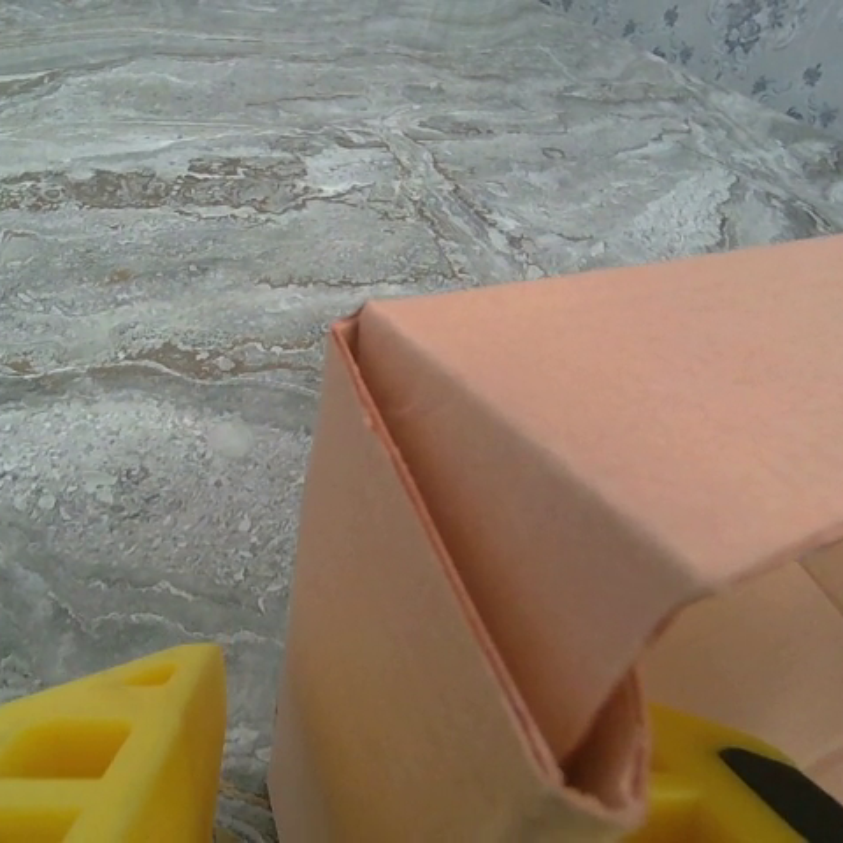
Looking at this frame, how far are the fingertips from the salmon-orange cardboard paper box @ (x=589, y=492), in m? The salmon-orange cardboard paper box sits 0.056 m from the gripper's fingertips.
